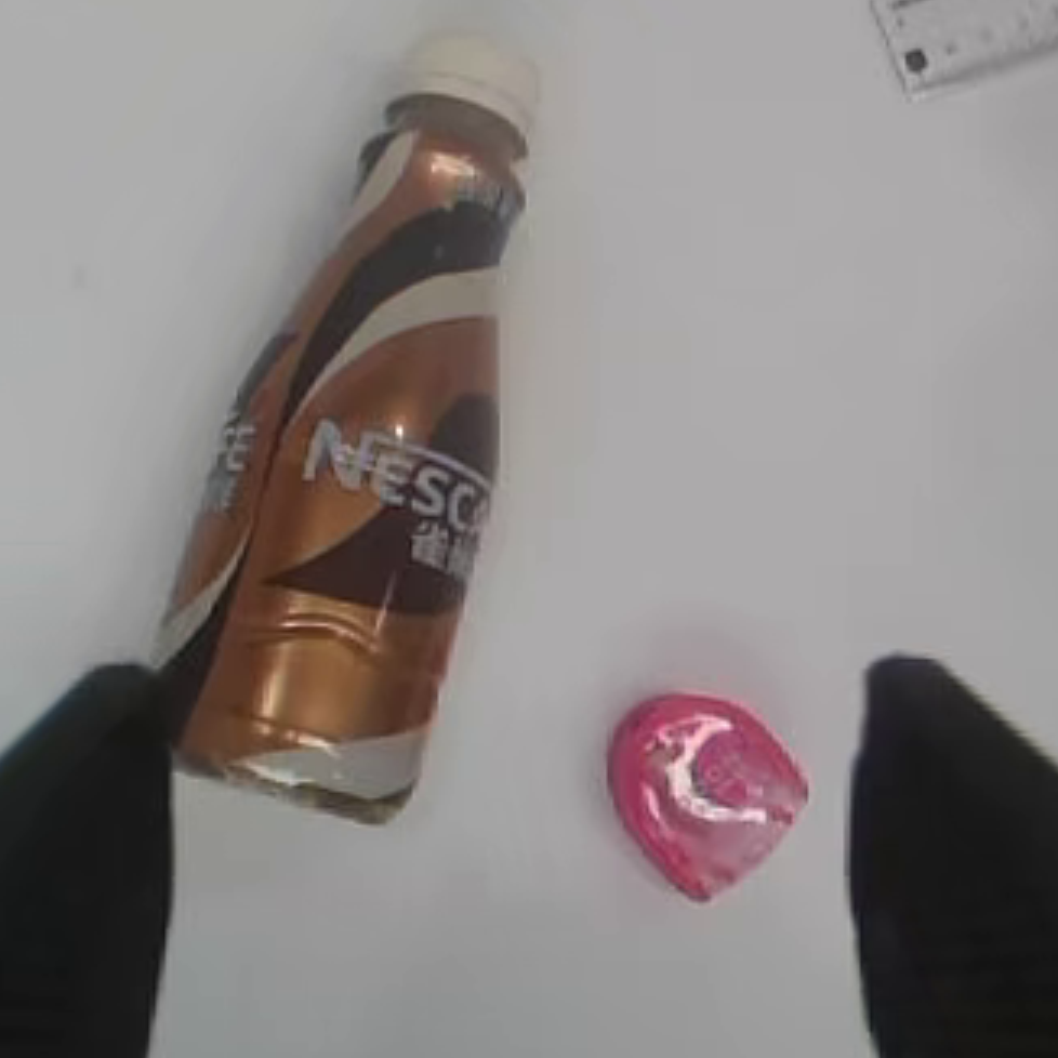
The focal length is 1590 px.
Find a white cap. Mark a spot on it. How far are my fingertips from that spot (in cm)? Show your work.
Where the fingertips would meet: pixel (516, 775), depth ≈ 12.0 cm
White cap: pixel (472, 69), depth ≈ 34.0 cm
Forward = object depth − fingertip depth = 34.0 − 12.0 = 22.0 cm
Right of the fingertips ≈ -0.5 cm
Down from the fingertips ≈ -9.3 cm
Total distance = √(forward² + right² + down²) = √(22.0² + (-0.5)² + (-9.3)²) = 23.9 cm
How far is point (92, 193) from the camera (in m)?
0.360
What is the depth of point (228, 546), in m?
0.303
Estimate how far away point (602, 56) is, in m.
0.389
